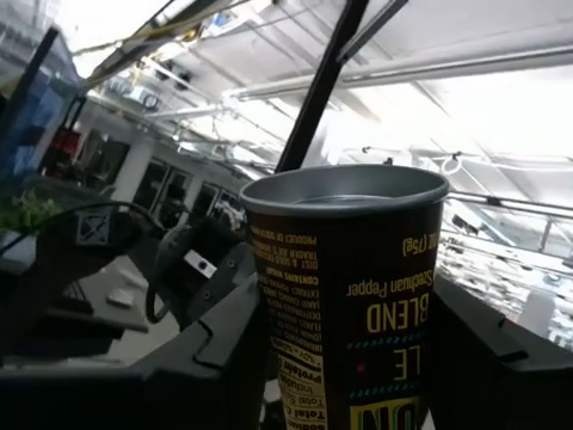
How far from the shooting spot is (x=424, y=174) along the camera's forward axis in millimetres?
93

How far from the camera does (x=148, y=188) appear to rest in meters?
5.068

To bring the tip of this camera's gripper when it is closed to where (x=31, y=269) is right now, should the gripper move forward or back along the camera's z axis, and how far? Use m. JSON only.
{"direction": "forward", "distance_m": 0.379}

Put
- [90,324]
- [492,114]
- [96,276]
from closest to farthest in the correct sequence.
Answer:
[90,324] < [96,276] < [492,114]

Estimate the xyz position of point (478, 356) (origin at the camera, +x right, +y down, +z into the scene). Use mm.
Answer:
(32, 24, 63)

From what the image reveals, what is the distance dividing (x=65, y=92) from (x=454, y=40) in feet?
8.701

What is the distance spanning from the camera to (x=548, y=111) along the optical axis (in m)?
2.944

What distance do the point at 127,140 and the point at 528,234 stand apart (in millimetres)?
4890

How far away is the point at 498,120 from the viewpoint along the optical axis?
3.306 meters

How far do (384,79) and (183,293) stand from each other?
131.83 inches

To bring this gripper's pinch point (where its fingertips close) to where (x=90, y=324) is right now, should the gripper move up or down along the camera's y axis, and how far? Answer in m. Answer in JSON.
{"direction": "down", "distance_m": 0.270}

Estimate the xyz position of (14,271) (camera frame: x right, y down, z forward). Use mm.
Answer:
(-654, 137, 948)

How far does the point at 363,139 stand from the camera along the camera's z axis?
176.70 inches

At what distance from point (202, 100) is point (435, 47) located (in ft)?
10.481

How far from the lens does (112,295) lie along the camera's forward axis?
1.220 m

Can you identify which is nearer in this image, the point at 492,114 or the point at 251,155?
the point at 492,114

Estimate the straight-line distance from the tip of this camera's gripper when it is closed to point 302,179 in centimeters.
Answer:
3.2

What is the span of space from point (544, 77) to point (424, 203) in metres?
3.295

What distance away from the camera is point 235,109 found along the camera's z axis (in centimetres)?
494.4

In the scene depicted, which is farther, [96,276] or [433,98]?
[433,98]

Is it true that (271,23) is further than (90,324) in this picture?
Yes

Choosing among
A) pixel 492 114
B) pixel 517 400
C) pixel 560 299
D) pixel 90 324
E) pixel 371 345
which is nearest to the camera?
pixel 517 400

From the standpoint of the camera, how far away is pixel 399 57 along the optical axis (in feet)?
10.392

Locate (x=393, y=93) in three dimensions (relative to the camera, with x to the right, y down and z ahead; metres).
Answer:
(1.016, -1.150, 3.640)

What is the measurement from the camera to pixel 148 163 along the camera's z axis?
504.8 cm

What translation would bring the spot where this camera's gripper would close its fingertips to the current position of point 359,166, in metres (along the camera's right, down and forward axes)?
(0.007, -0.034, 0.002)

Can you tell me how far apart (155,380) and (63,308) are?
1.129 metres
